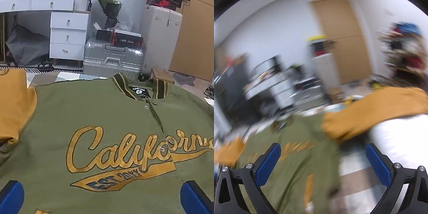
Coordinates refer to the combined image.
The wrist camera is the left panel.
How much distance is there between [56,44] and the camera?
1.621 metres

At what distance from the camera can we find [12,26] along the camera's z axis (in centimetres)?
165.1

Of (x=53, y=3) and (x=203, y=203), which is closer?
(x=203, y=203)

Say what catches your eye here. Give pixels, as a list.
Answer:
- jacket (116, 166)

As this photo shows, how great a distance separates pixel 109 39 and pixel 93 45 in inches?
6.20

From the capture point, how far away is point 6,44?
1635mm

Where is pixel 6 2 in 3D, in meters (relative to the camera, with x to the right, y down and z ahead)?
(-0.938, -1.041, 1.378)

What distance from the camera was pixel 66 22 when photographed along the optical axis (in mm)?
1508

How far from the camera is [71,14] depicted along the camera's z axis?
1.475 metres

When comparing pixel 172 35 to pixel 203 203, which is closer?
pixel 203 203

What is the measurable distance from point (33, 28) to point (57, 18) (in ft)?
1.712

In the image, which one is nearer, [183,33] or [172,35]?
[172,35]

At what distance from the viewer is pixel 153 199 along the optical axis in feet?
0.804

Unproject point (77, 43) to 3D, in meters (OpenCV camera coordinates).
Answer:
(-0.269, -0.590, 1.618)

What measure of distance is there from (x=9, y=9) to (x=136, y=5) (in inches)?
51.32

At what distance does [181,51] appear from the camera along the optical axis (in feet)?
6.740

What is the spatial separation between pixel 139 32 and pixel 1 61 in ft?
4.894

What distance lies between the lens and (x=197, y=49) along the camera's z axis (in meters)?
2.028
